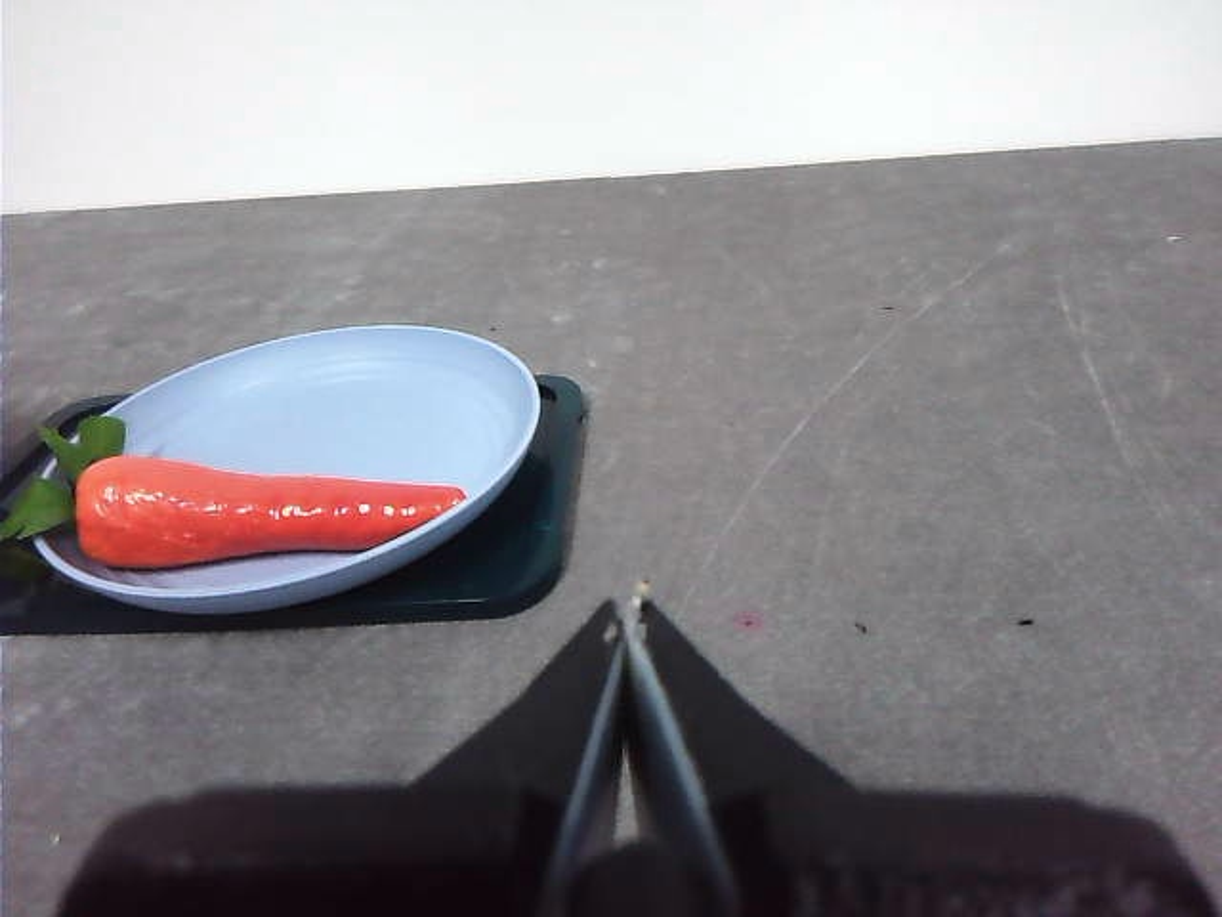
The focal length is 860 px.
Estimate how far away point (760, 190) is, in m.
0.68
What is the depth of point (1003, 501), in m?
0.34
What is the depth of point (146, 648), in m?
0.30
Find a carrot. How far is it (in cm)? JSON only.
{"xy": [149, 511], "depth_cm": 30.3}
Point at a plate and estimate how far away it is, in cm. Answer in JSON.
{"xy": [379, 402], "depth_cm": 41.2}
